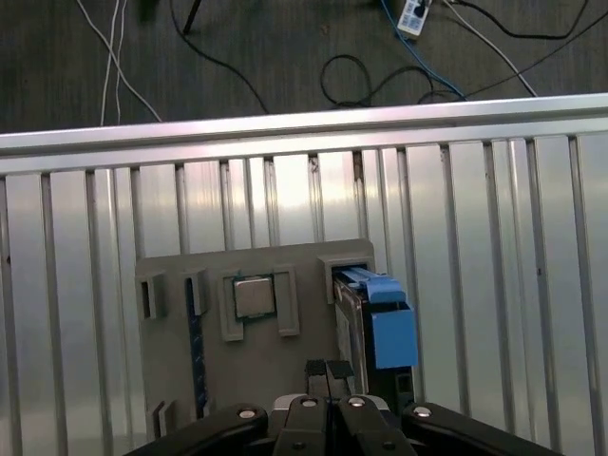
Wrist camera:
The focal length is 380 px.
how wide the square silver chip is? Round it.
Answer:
Roughly 3 cm
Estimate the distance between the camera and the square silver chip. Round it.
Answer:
Roughly 32 cm
